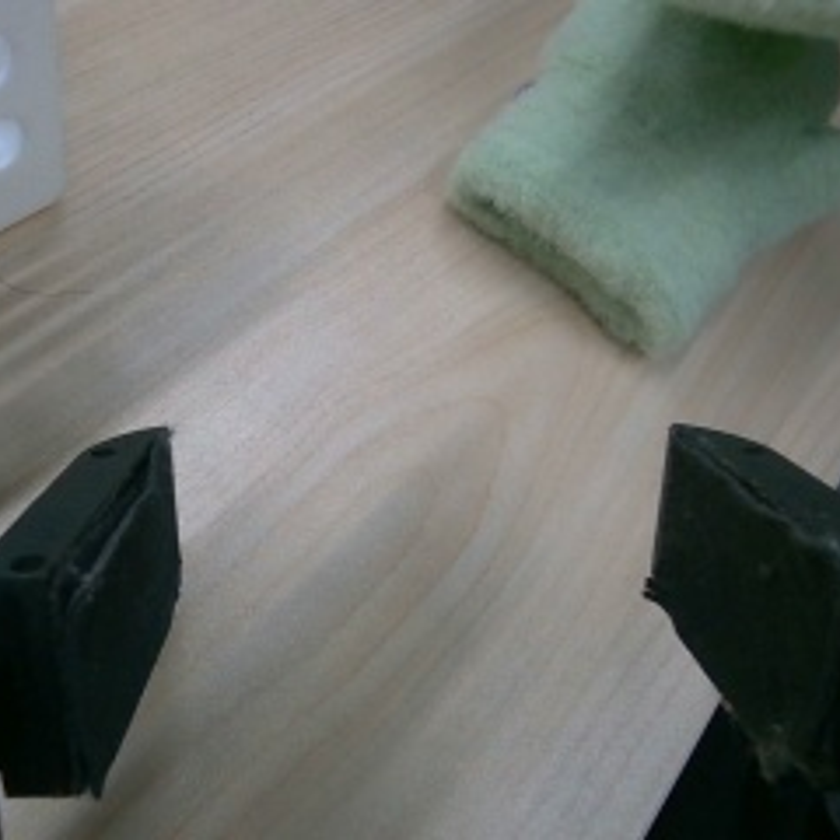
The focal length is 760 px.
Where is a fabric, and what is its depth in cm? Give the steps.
Position in the image: (663, 159)
Opposite edges: (547, 49), (784, 236)
Apparent size = sqrt((784 - 547)^2 + (236 - 49)^2) = 302 px
Physical size: about 6.8 cm
Distance from the camera = focal length * physical size / apparent size = 760 * 6.8 / 302 = 17.1 cm
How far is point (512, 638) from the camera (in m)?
0.125
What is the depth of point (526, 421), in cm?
14.6
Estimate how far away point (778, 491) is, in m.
0.071
